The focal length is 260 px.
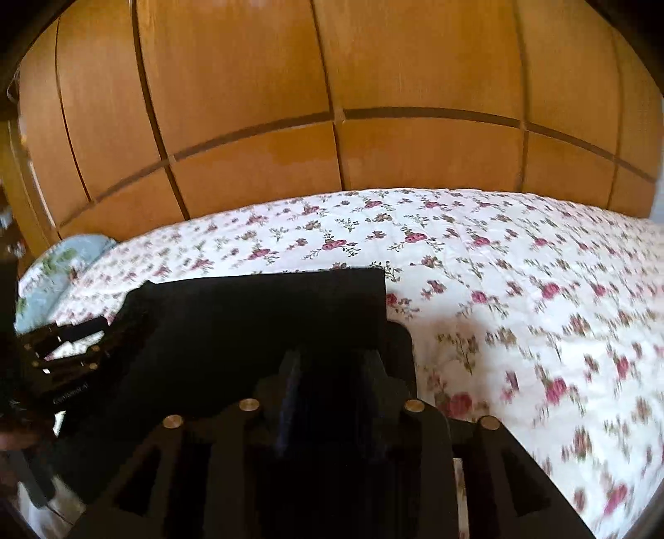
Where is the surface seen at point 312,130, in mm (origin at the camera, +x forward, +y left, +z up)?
(396, 32, 282)

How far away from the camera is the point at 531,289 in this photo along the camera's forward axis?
0.202 m

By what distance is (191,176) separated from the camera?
0.462 metres

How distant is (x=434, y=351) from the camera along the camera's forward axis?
17.8 centimetres

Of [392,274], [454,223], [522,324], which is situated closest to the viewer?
[522,324]

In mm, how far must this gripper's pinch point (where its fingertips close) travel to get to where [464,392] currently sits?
99

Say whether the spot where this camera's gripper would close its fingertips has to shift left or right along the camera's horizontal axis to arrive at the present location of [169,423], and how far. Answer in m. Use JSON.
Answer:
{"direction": "left", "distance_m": 0.053}

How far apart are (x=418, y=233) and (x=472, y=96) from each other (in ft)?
1.025

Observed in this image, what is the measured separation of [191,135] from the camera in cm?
40.0

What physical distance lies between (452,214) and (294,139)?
304 millimetres

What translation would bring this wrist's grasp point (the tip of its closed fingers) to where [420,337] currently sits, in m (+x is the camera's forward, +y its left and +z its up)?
(0.061, -0.070, -0.003)

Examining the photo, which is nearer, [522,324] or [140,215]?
[522,324]

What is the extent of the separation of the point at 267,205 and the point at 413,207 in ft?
0.870

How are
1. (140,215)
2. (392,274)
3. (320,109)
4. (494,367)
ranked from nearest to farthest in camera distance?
(494,367) < (392,274) < (320,109) < (140,215)

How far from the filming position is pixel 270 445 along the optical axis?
61 mm

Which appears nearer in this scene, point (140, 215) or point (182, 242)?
point (182, 242)

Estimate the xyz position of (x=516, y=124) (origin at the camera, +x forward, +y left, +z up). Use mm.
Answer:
(318, -362, 318)

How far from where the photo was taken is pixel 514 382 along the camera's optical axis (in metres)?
0.140

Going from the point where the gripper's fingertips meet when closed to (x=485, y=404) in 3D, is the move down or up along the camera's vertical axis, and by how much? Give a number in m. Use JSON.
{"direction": "down", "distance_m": 0.042}

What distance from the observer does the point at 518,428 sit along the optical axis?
0.114 metres

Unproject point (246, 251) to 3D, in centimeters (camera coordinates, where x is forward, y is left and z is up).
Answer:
(33.9, 11.5, 5.0)

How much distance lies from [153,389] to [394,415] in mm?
171

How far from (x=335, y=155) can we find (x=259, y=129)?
15.4 centimetres

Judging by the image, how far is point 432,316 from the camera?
0.204 metres

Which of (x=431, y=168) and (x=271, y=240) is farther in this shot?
(x=431, y=168)

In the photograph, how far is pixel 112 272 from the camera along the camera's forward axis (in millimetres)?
400

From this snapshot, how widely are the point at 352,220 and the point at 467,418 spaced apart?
28.9cm
